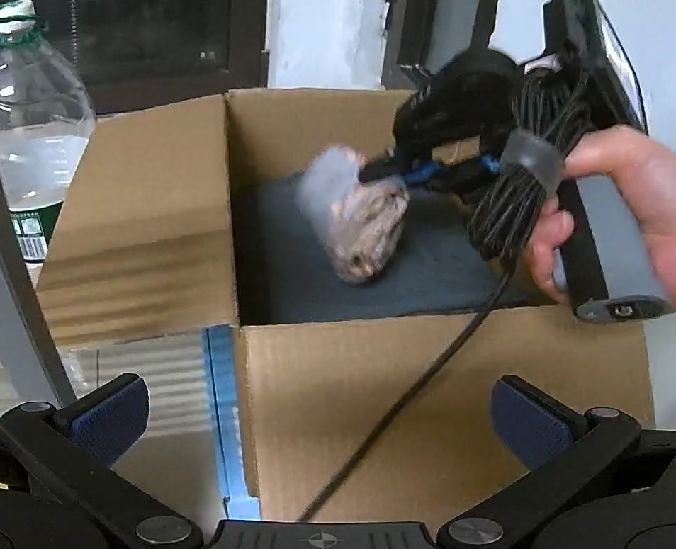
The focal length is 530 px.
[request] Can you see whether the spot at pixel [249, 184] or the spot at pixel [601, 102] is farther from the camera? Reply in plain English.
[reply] The spot at pixel [249, 184] is further away.
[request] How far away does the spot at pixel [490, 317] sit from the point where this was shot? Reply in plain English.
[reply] Somewhere near 12.2 inches.
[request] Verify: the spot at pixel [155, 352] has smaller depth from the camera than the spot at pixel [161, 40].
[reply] Yes.
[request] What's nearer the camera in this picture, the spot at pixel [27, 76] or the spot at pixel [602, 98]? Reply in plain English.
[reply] That's the spot at pixel [602, 98].
